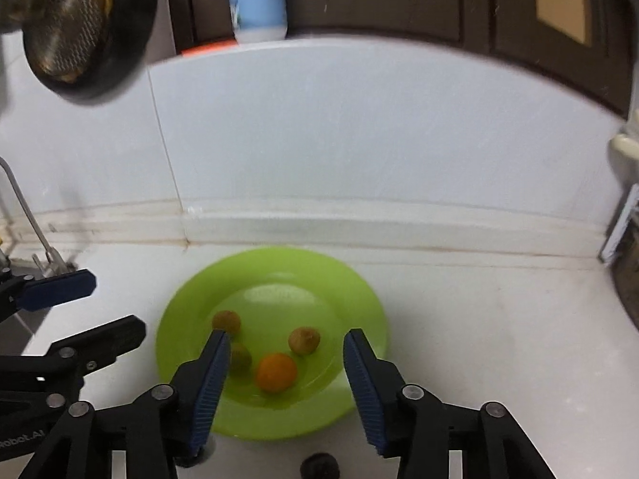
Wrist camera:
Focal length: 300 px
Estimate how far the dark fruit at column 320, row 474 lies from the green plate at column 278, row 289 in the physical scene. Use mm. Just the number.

192

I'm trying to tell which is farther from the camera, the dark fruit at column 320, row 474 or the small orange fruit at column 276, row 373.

small orange fruit

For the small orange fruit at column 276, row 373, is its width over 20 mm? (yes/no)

yes

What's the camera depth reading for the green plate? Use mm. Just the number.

309

